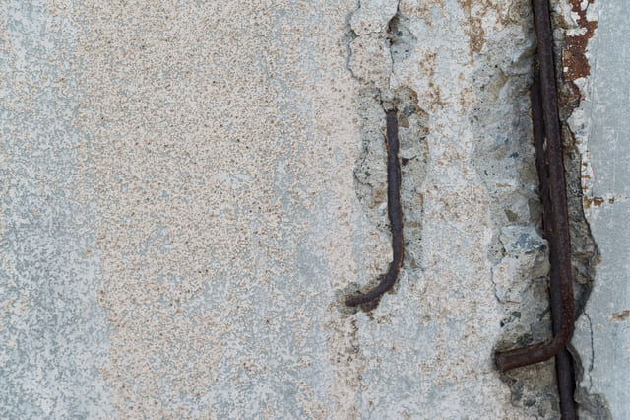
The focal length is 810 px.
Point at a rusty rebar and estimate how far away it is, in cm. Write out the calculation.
Pixel: (391, 214)
Endpoints: (379, 297), (395, 109)
Span in pixels = √((395 − 379)² + (297 − 109)²) = 189 px
True span ≈ 15.0 cm
Depth = focal length × true span / span in pixels = 810 × 15.0 / 189 = 64.3 cm
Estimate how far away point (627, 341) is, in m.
0.66
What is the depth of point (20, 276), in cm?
62.2
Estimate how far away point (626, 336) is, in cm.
65.4
